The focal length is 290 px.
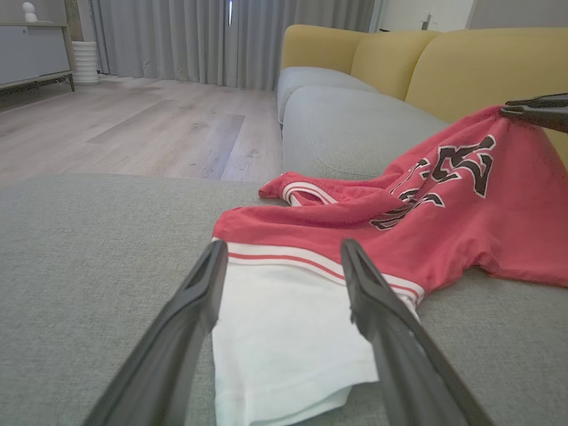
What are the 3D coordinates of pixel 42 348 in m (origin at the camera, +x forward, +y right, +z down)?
(0.152, -0.135, 0.075)

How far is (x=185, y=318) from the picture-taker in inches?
2.78

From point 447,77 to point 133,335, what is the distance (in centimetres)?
139.4

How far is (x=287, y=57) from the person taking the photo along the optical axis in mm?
2535

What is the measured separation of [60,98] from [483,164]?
8.886 feet

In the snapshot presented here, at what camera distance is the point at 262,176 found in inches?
51.28

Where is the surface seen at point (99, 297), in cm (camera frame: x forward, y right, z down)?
(18.6, -12.2, 5.6)

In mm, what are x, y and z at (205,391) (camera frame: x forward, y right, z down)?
(141, -40, 91)

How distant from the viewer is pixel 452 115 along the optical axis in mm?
1088

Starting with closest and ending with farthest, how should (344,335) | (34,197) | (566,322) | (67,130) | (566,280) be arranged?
(344,335), (566,322), (566,280), (34,197), (67,130)

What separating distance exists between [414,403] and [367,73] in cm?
233.9

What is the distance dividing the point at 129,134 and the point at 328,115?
121.8 cm

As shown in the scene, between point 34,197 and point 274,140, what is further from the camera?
point 274,140

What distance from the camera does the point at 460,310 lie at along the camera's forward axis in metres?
0.202

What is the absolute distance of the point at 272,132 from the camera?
6.289 feet

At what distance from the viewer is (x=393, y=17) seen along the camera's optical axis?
2507 millimetres

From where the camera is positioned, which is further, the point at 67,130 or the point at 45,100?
the point at 45,100

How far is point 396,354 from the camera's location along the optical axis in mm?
65

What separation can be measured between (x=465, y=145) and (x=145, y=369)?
0.355 m

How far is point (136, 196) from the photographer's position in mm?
324

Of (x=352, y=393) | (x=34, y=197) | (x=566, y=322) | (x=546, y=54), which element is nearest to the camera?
(x=352, y=393)

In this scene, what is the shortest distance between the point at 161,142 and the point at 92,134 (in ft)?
1.232

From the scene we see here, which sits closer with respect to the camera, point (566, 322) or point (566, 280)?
point (566, 322)
